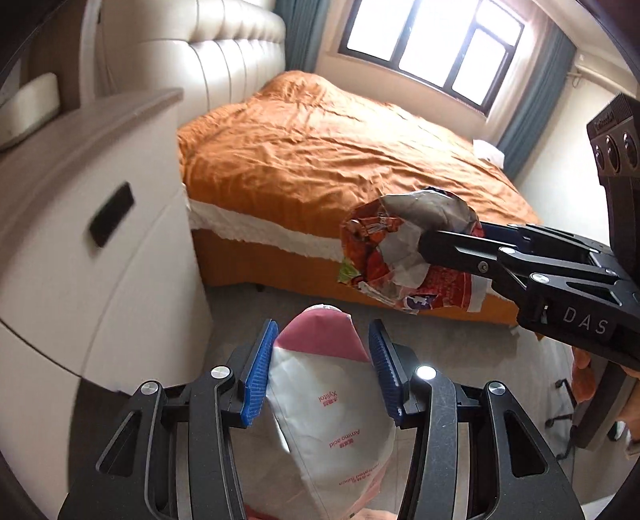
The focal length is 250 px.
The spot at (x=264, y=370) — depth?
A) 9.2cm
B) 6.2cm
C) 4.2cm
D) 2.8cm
A
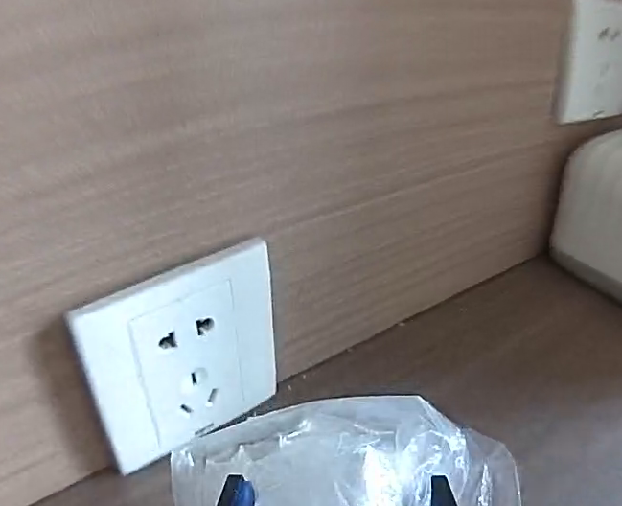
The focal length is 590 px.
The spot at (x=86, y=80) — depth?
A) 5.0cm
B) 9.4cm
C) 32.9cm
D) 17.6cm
D
